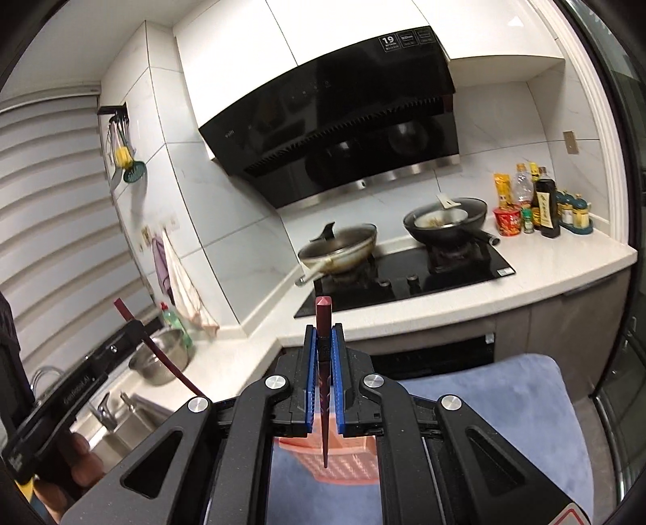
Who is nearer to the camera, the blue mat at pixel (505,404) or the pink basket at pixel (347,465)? Looks like the pink basket.
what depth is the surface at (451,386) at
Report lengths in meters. 0.430 meters, roughly.
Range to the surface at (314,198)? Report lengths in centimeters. Somewhere near 111.2 centimeters.
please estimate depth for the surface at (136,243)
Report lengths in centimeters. 87.3 centimeters, roughly.
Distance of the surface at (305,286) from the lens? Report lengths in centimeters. Roughly 114.0 centimeters from the viewpoint.
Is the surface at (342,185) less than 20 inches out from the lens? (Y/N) N
